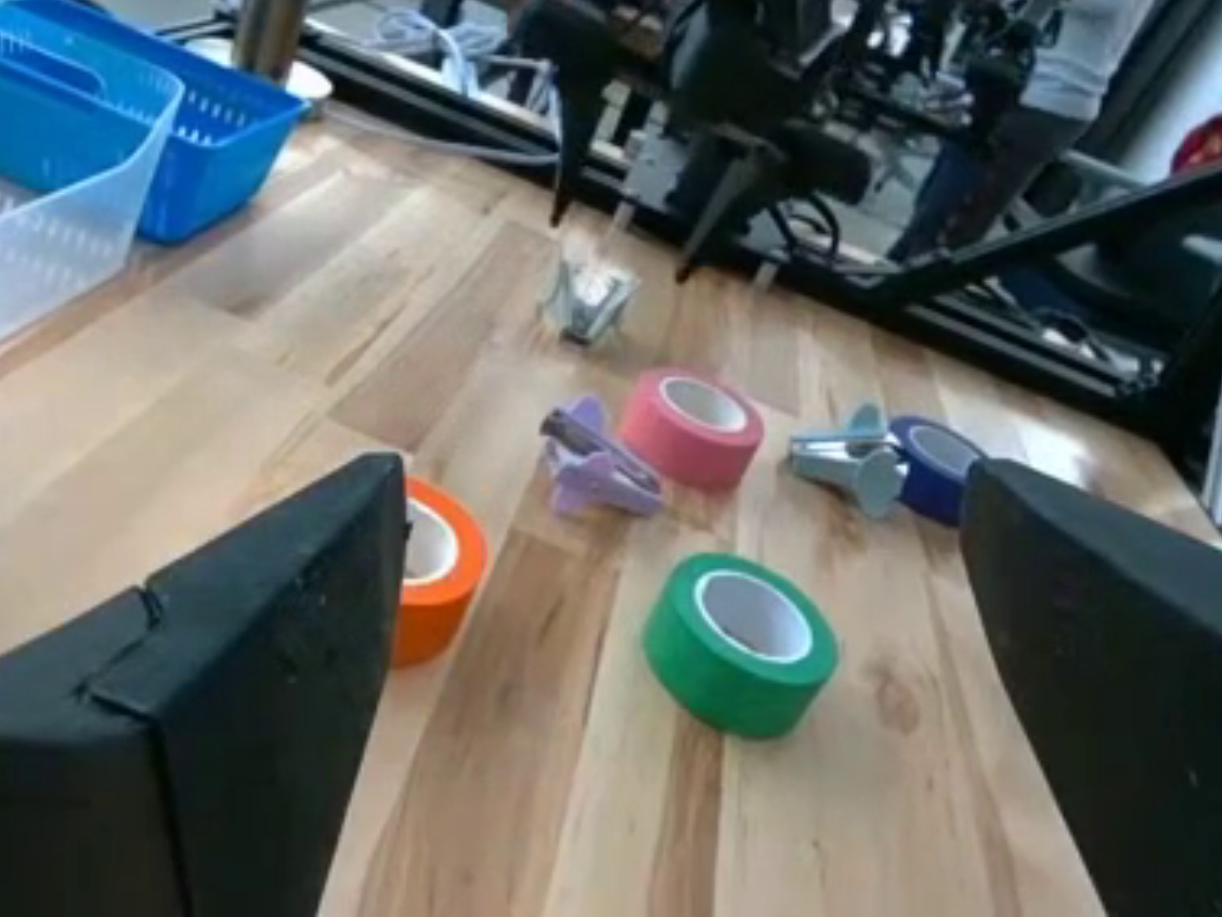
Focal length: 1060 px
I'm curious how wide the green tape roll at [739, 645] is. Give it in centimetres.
Around 5.8 cm, I'd say.
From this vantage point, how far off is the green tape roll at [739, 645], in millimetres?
The camera is 342 mm from the green tape roll at [739, 645].
